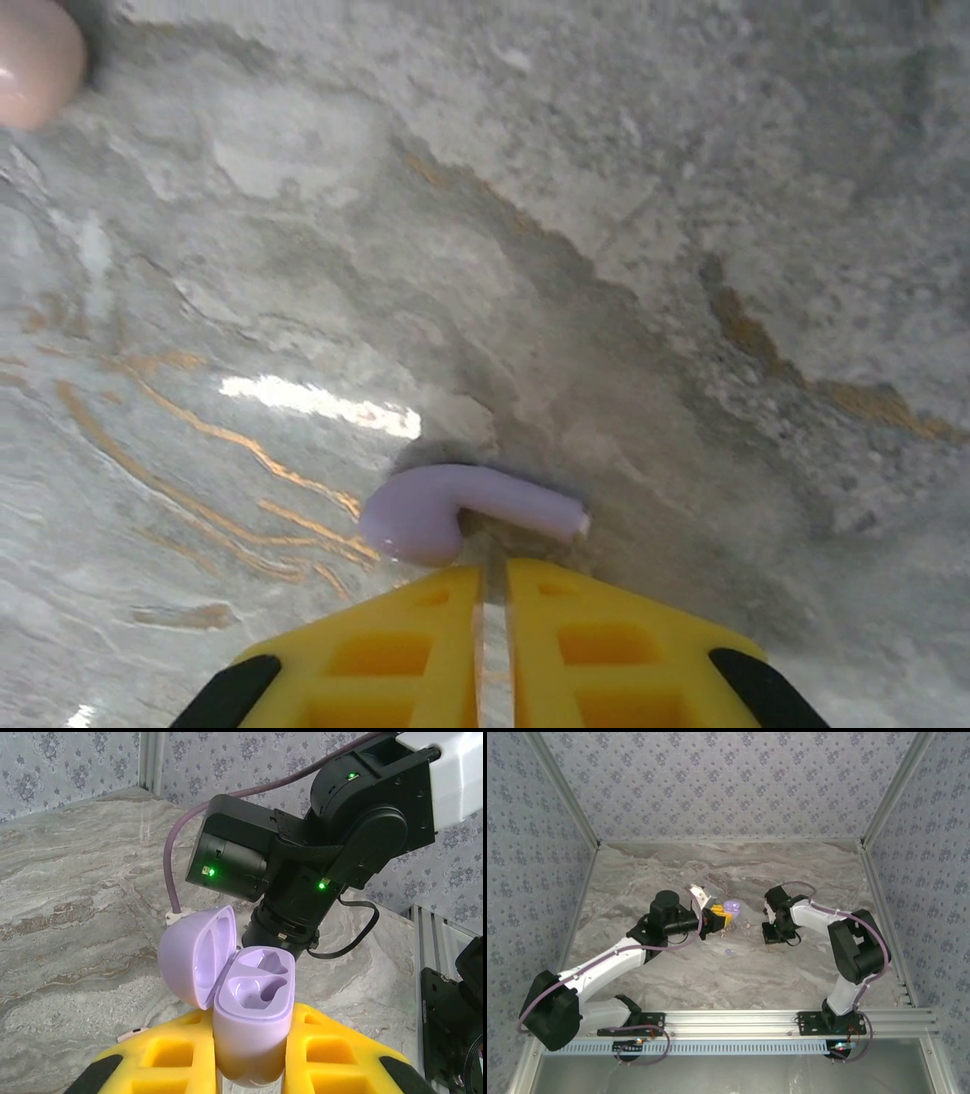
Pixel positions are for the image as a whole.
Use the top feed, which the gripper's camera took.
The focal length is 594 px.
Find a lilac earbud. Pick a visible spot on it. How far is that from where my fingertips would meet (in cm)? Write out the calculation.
Where the fingertips would meet: at (494, 589), depth ≈ 9.3 cm
Lilac earbud: at (439, 512), depth ≈ 8.8 cm
Ahead = object depth − fingertip depth = 8.8 − 9.3 = -0.5 cm
Right of the fingertips ≈ -0.8 cm
Down from the fingertips ≈ -1.3 cm
Distance = √(ahead² + right² + down²) = √((-0.5)² + (-0.8)² + (-1.3)²) = 1.6 cm
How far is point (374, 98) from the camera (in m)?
0.073
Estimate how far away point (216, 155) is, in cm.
7.9
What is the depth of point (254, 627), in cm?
11.1
